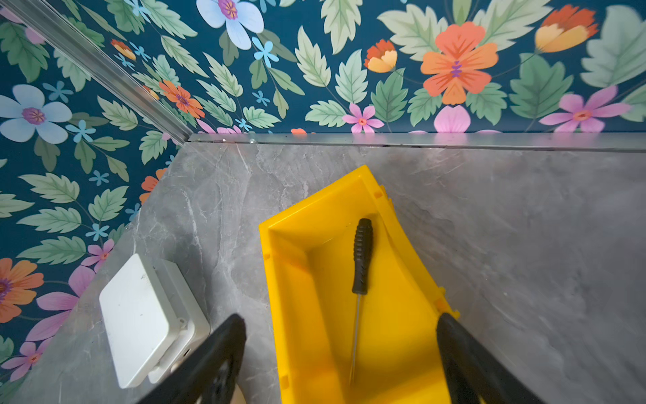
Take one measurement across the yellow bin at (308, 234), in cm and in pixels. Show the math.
Real span ≈ 12.4 cm
Opposite edges: (270, 302), (433, 281)
Span in pixels = √((433 − 270)² + (302 − 281)²) = 164 px
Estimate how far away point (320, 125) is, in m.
0.39
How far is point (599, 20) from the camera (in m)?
0.17
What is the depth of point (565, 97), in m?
0.22
